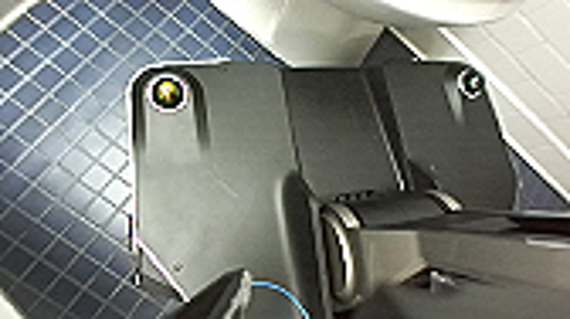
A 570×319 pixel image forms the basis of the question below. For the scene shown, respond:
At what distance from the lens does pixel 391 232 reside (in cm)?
26.3

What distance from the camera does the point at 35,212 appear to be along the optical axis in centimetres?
59.8

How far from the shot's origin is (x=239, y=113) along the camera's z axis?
44.8cm

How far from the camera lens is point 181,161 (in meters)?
0.41

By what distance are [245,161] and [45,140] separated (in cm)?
47.6

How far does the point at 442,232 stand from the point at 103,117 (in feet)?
2.24

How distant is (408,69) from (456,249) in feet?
1.42

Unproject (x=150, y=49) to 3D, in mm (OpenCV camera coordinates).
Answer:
(-297, -272, 693)

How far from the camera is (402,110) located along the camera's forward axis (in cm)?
52.1

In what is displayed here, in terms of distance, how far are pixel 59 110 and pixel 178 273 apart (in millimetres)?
496

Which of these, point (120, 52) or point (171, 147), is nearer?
point (171, 147)

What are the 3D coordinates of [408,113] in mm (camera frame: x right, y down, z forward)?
(220, -93, 522)

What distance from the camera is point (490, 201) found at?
0.52m

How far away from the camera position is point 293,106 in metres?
0.52

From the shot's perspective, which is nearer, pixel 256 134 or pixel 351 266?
pixel 351 266

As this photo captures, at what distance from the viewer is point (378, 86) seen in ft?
1.80

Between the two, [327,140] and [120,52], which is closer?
[327,140]

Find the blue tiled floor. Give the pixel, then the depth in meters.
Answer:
[59,127], 0.630 meters
